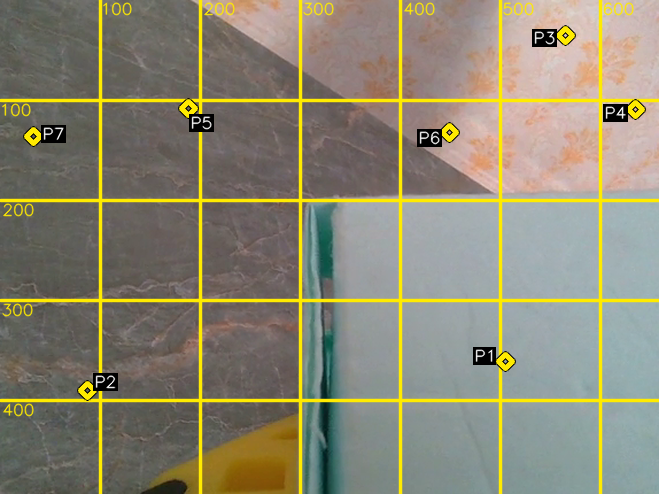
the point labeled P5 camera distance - 29.8 cm
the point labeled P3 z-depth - 37.7 cm
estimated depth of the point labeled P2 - 18.2 cm
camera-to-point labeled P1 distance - 4.6 cm
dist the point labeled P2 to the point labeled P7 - 13.1 cm
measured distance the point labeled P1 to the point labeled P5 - 29.3 cm
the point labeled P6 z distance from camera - 45.7 cm
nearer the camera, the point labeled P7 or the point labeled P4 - The point labeled P7
